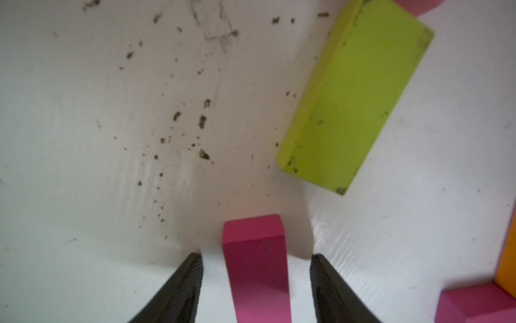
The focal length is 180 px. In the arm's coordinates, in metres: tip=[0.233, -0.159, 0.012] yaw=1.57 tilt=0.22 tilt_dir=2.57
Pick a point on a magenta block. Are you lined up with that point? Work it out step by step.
Magenta block: at (255, 266)
Going straight down, the gripper lands at: (257, 262)
Offset right in the picture ≈ -0.003 m
Offset up in the picture ≈ 0.011 m, after correcting for the viewing angle (in raw pixels, the point is below the landing spot)
Picture right, in the arm's axes = (cos(yaw), sin(yaw)) = (cos(1.57), sin(1.57)) = (0.001, 1.000)
Picture up, in the arm's axes = (-sin(yaw), cos(yaw)) = (-1.000, 0.001)
Move = offset right × picture right + offset up × picture up = -0.003 × (0.001, 1.000) + 0.011 × (-1.000, 0.001) = (-0.011, -0.003) m
New position = tip + move = (0.233, -0.159) + (-0.011, -0.003) = (0.222, -0.162) m
Distance to move = √((-0.011)² + (-0.003)²) = 0.011 m
Lined up (within 0.02 m)? 0.011 < 0.02, so yes
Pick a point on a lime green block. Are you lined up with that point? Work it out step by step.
Lime green block: at (354, 97)
Going straight down, the gripper lands at: (257, 262)
Offset right in the picture ≈ 0.032 m
Offset up in the picture ≈ 0.077 m
Picture right, in the arm's axes = (cos(yaw), sin(yaw)) = (cos(1.57), sin(1.57)) = (0.001, 1.000)
Picture up, in the arm's axes = (-sin(yaw), cos(yaw)) = (-1.000, 0.001)
Move = offset right × picture right + offset up × picture up = 0.032 × (0.001, 1.000) + 0.077 × (-1.000, 0.001) = (-0.077, 0.032) m
New position = tip + move = (0.233, -0.159) + (-0.077, 0.032) = (0.156, -0.127) m
Distance to move = √((-0.077)² + 0.032²) = 0.083 m
Lined up (within 0.02 m)? 0.083 ≥ 0.02, so no
